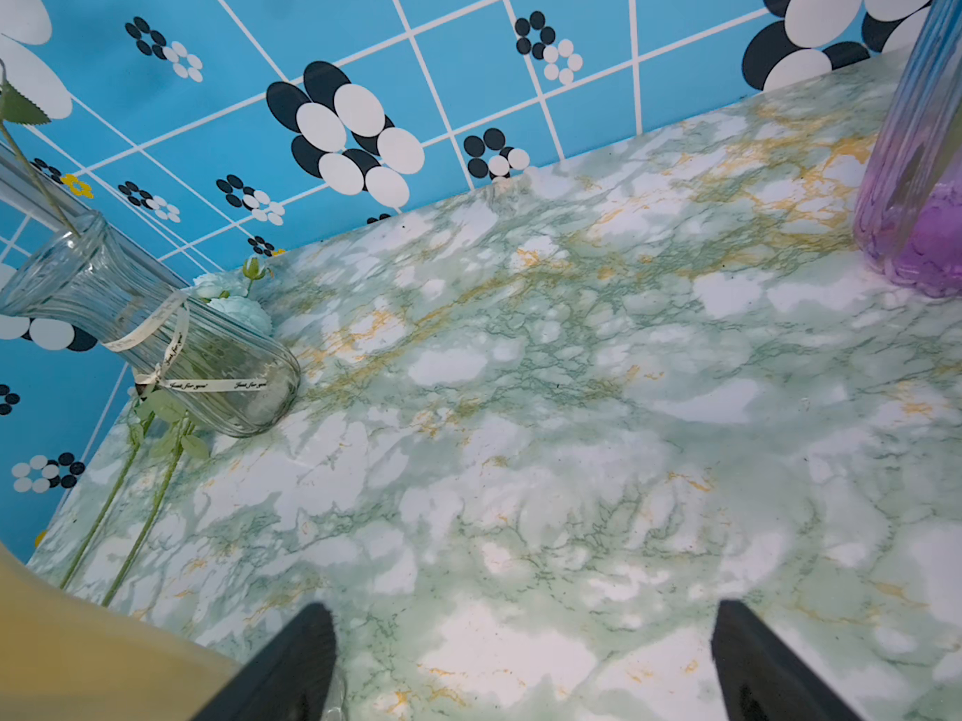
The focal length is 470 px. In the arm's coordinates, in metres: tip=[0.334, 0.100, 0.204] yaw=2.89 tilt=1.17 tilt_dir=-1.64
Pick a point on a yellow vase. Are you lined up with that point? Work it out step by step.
Yellow vase: pixel (21, 689)
Going straight down, the gripper lands at: (663, 708)
Gap right in the picture: about -0.190 m
Gap up in the picture: about -0.003 m
Picture right, in the arm's axes = (cos(yaw), sin(yaw)) = (cos(2.89), sin(2.89)) = (-0.969, 0.249)
Picture up, in the arm's axes = (-sin(yaw), cos(yaw)) = (-0.249, -0.969)
Move = gap right * picture right + gap up * picture up = -0.190 * (-0.969, 0.249) + (-0.003) * (-0.249, -0.969) = (0.185, -0.044) m
New position = tip + move = (0.334, 0.100) + (0.185, -0.044) = (0.519, 0.056) m
Length of the move = sqrt(0.185^2 + (-0.044)^2) = 0.190 m
Lined up (within 0.02 m)? 0.190 >= 0.02, so no
